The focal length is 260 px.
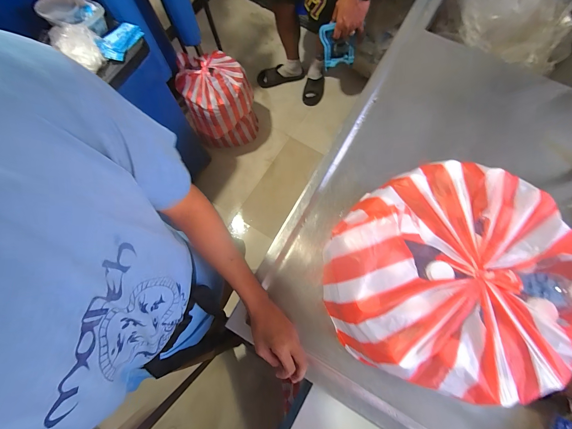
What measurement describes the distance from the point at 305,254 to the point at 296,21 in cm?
122.9

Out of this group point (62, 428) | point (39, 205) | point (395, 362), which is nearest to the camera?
point (39, 205)

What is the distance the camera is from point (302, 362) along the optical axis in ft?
1.497

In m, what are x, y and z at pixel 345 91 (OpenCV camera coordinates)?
(0.376, -0.772, 1.616)

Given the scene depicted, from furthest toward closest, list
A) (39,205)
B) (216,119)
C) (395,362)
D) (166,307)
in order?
(216,119), (166,307), (395,362), (39,205)

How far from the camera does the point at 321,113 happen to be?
156.8 centimetres

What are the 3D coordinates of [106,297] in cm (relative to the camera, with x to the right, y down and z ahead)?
(-16.2, 7.4, 23.2)

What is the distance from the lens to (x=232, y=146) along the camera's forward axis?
1523 mm

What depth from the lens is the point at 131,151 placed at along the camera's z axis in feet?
0.828

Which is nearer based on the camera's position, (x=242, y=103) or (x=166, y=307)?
(x=166, y=307)

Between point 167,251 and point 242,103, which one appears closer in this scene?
point 167,251

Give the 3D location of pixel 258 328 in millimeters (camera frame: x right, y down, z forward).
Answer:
(-49, 205, 463)

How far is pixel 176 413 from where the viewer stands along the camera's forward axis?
128.3cm

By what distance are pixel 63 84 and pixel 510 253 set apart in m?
0.497

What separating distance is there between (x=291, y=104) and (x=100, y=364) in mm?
1590

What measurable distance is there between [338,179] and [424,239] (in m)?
0.298

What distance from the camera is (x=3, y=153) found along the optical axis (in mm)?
161

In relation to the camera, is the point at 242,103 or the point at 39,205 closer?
the point at 39,205

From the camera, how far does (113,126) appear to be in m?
0.225

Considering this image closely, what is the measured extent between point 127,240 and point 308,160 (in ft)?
4.532

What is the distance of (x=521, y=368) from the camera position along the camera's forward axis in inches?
12.22

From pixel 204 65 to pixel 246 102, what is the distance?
0.831 feet

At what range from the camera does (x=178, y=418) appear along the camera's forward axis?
1272 millimetres
